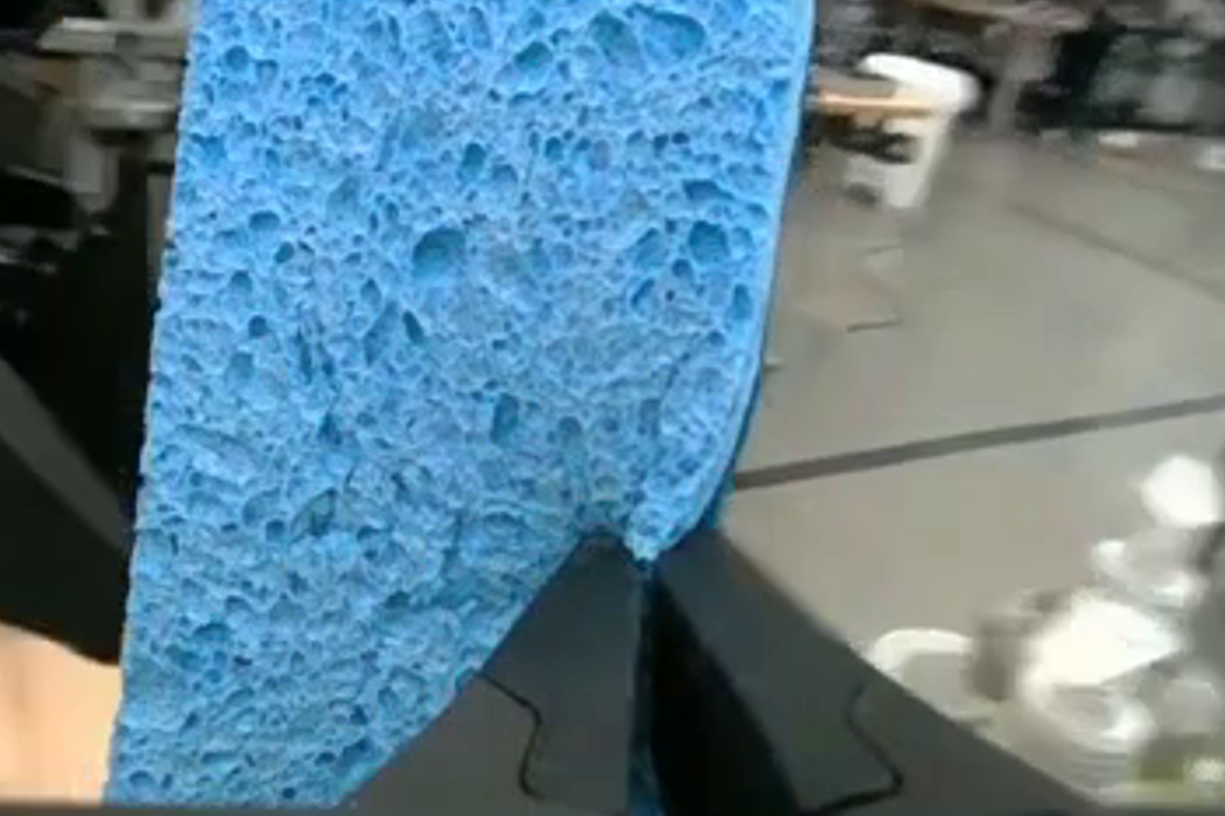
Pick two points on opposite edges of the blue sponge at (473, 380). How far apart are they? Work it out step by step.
True size: about 6.1 cm
Edges: (154, 348), (746, 409)
Size in the image = sqrt((746 - 154)^2 + (409 - 348)^2) = 595 px
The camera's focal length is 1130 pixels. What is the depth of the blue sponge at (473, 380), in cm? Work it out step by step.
Depth = focal length * true size / size in the image = 1130 * 6.1 / 595 = 11.6 cm
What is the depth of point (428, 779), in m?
0.06
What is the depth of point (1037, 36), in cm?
586.0
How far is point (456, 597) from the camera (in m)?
0.11
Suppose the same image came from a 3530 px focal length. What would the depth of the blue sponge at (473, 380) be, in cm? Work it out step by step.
Depth = focal length * true size / size in the image = 3530 * 6.1 / 595 = 36.2 cm
